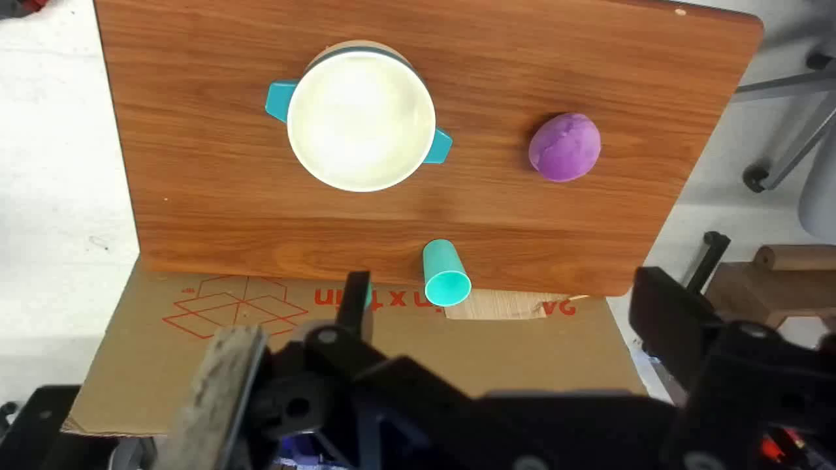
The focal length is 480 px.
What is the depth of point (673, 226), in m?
1.47
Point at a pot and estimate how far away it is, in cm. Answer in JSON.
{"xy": [362, 121], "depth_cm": 43.6}
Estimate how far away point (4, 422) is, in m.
1.54
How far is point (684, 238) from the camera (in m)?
1.50
